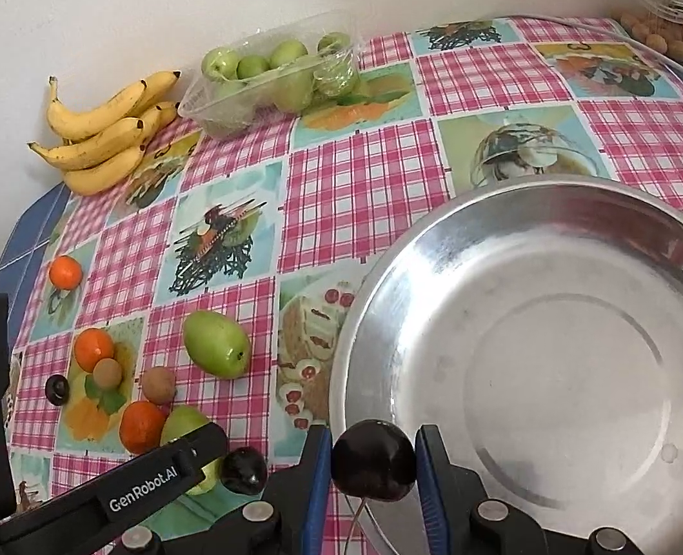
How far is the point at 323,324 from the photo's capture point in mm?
237

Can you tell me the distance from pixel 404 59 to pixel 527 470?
1.277ft

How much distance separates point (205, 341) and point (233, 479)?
0.08 m

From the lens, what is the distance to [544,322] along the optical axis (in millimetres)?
190

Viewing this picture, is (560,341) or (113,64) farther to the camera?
(113,64)

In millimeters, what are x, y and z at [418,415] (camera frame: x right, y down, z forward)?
(39, 70, 188)

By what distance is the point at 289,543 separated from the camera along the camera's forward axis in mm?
65

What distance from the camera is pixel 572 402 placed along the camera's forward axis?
0.541 ft

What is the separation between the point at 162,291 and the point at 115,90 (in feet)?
1.20

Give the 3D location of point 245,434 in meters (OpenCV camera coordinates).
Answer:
(-0.059, 0.092, 0.218)

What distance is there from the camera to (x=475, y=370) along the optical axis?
19.1 centimetres

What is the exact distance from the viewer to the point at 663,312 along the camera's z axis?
0.17 metres

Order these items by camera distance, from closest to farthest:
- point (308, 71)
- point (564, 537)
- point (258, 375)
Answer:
point (564, 537), point (258, 375), point (308, 71)

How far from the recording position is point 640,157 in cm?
21.9

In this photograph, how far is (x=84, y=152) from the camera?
425 millimetres

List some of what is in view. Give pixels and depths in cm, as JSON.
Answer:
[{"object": "pink-checked cloth", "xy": [358, 195], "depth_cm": 28.2}]

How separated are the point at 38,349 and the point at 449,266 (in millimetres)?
445

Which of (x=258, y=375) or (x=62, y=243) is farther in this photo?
(x=62, y=243)
